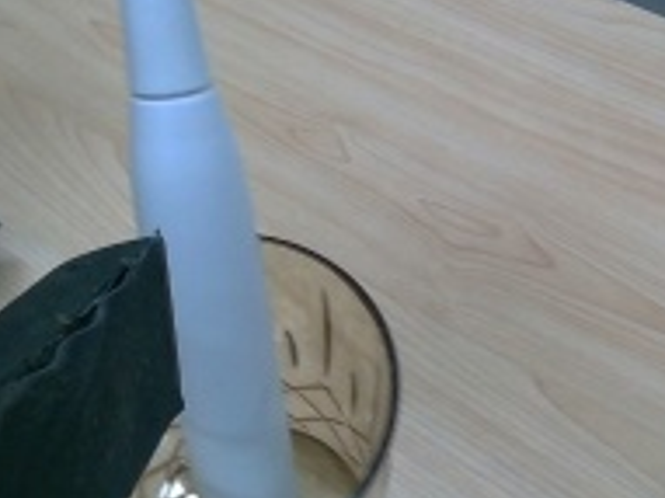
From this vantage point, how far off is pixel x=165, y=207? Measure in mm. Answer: 153
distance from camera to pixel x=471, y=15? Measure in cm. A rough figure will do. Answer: 39
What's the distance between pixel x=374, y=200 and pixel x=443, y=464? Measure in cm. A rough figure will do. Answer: 11
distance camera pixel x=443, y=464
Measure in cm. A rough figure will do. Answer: 25
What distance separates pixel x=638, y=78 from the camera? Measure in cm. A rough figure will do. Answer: 36
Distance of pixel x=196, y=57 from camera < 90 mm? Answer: no
